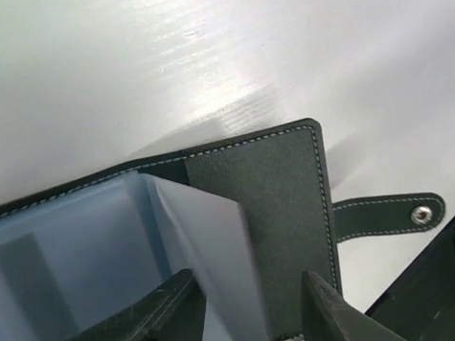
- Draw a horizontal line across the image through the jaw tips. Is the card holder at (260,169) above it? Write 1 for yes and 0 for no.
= 1
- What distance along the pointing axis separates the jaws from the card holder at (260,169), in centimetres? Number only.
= 4.6
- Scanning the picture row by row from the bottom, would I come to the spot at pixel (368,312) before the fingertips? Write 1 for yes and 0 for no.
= 1
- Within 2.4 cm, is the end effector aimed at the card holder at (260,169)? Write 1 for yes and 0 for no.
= 1
